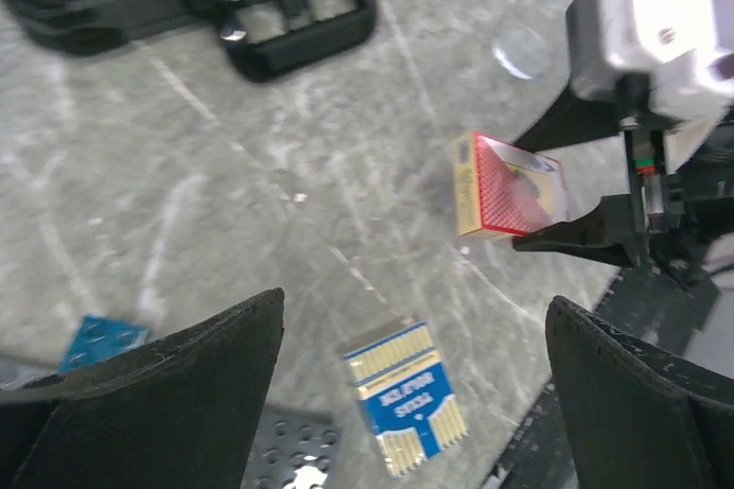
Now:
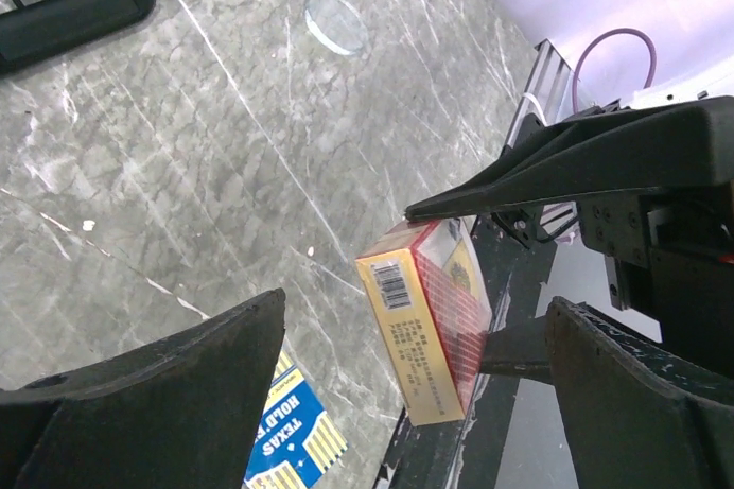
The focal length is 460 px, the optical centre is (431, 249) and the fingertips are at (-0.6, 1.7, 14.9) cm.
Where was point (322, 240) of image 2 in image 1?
[478, 243]
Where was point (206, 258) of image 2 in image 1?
[378, 239]
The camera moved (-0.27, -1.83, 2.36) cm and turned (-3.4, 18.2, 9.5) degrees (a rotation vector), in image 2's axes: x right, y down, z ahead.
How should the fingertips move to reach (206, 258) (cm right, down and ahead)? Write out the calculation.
Match in image 1: (378, 239)
Lens distortion: small
With the camera's turn undone = (378, 239) rotated by (3.4, -18.2, -9.5) degrees = (216, 232)
Parallax in y = 232 - 258 = -26 px
Pixels from centre = 232 - 249 = -17 px
Depth = (focal length · move down - pixels from centre · move ahead) / parallax = (460 · (-1.83) - (-17) · 2.36) / (-26) = (-841.8 - (-40.12)) / (-26) = -801.68 / (-26) = 30.8 cm
Right of the camera = (x - centre x) · depth / focal length = (206 - 431) · 30.8 / 460 = -15.1 cm
Down from the camera = (y - centre y) · depth / focal length = (258 - 249) · 30.8 / 460 = 0.6 cm
From the fingertips = (right, down, depth) - fingertips = (-15.1, 0.6, 30.8) - (-0.6, 1.7, 14.9) = (-14.5, -1.1, 15.9) cm
Is that point where the fingertips would close? no
